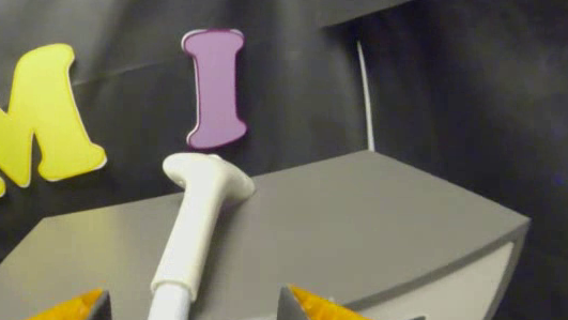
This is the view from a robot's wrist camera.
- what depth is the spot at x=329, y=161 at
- 496 mm
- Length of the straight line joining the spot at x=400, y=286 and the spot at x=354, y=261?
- 44 mm
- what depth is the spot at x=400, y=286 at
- 207 mm
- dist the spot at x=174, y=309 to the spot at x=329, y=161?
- 359 mm
